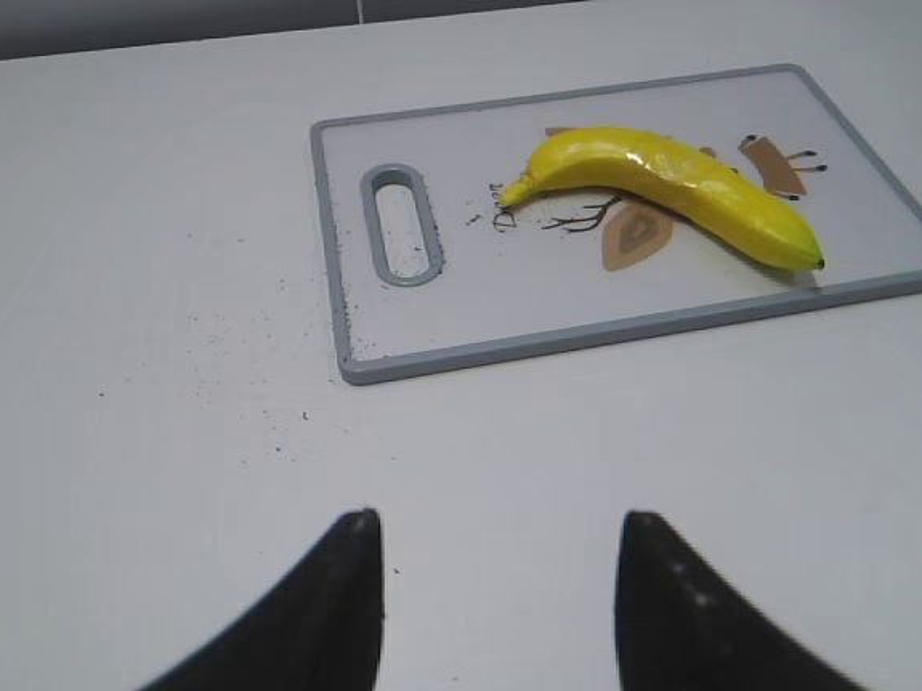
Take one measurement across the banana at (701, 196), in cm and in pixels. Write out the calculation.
Actual size ≈ 16.1 cm
Edge pixels: (530, 159), (806, 220)
Size in pixels = √((806 - 530)² + (220 - 159)²) = 283 px
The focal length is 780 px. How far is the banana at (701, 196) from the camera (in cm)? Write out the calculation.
Depth = focal length × actual size / size in pixels = 780 × 16.1 / 283 = 44.4 cm
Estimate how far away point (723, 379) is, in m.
0.411
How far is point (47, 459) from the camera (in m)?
0.394
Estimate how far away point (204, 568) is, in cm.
35.5
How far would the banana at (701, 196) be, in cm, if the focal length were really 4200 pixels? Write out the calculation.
Depth = focal length × actual size / size in pixels = 4200 × 16.1 / 283 = 238.9 cm
